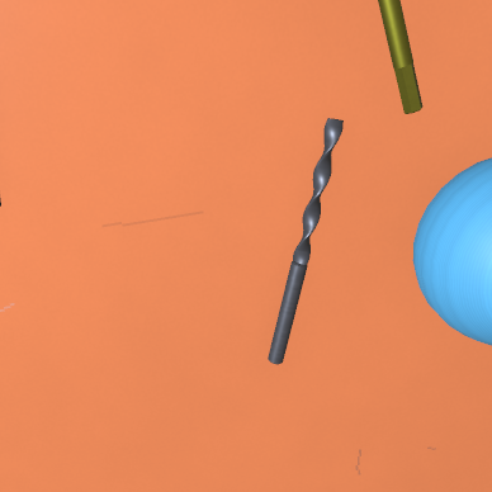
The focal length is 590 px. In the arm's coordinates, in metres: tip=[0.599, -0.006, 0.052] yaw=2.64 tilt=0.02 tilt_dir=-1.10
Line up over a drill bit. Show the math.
Drill bit: pixel (304, 245)
Going straight down, the gripper lands at: (182, 261)
Error right in the image ≈ 0.031 m
Error up in the image ≈ 0.006 m
Image right, in the arm's axes = (cos(yaw), sin(yaw)) = (cos(2.64), sin(2.64)) = (-0.877, 0.481)
Image up, in the arm's axes = (-sin(yaw), cos(yaw)) = (-0.481, -0.877)
Move = error right · image right + error up · image up = 0.031 · (-0.877, 0.481) + 0.006 · (-0.481, -0.877) = (-0.030, 0.010) m
Target = tip + move = (0.599, -0.006) + (-0.030, 0.010) = (0.569, 0.004) m
Distance to move = √((-0.030)² + 0.010²) = 0.032 m
Lined up before the move (within 0.02 m)? 0.032 ≥ 0.02, so no
